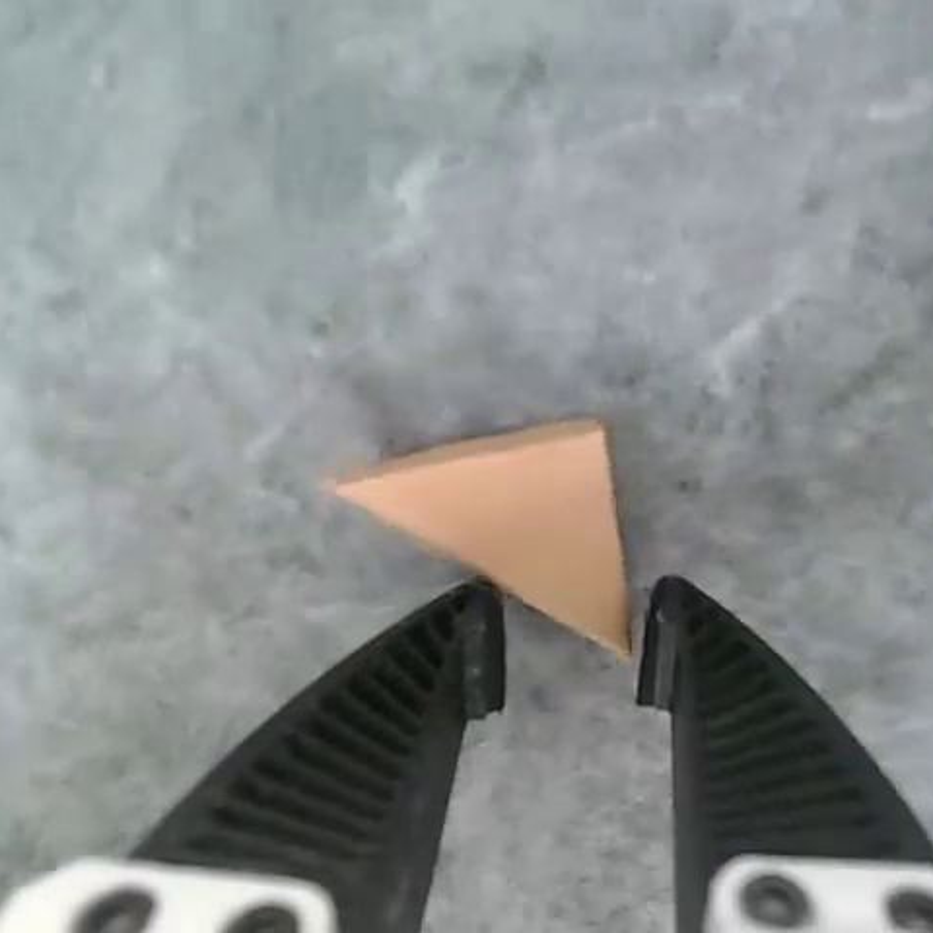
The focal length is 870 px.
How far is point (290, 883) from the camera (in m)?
0.074
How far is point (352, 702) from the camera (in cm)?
9.7
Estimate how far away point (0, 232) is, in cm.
10.2
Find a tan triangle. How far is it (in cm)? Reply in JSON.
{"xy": [518, 504], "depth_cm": 11.3}
